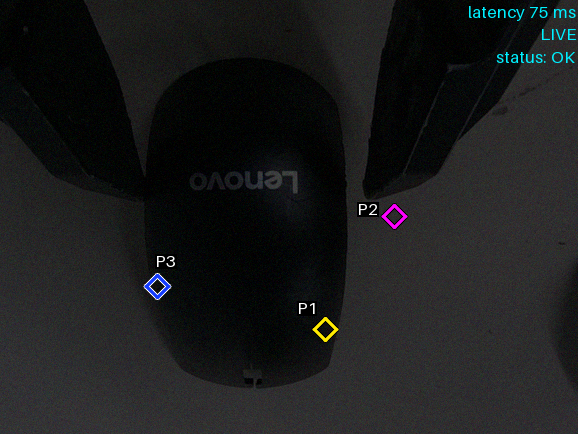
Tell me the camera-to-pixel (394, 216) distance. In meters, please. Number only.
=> 0.125
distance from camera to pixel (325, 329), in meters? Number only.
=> 0.123
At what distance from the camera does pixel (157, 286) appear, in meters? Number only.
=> 0.117
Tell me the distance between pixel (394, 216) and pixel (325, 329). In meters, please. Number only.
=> 0.041
